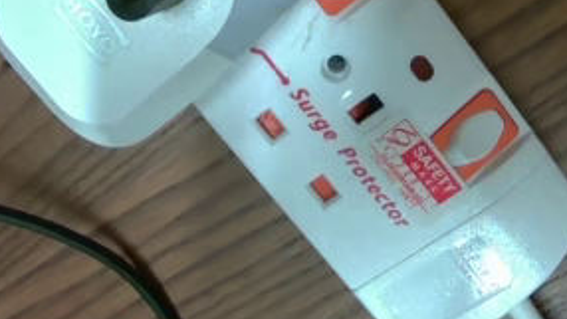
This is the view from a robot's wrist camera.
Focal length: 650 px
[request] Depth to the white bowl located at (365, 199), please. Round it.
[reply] not in frame
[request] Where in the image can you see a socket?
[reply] (468, 211)
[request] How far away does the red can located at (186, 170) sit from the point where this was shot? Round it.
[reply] red can not found
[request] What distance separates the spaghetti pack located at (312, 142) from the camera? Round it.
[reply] can't see any spaghetti pack
